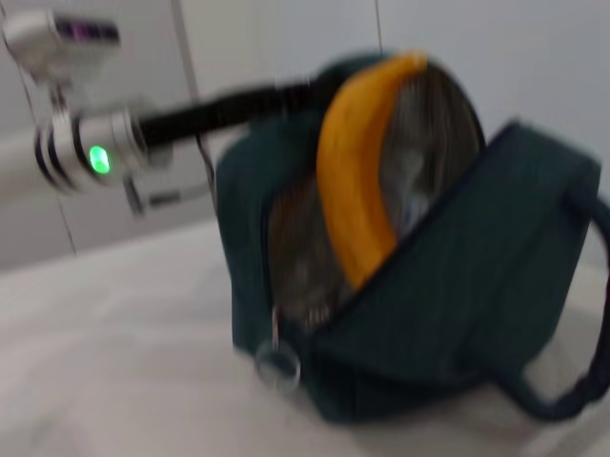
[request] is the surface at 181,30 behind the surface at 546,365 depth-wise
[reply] Yes.
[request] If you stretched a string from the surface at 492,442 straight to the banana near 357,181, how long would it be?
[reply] 175mm.
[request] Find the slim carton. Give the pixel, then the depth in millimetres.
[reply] No slim carton in view, so I can't say.
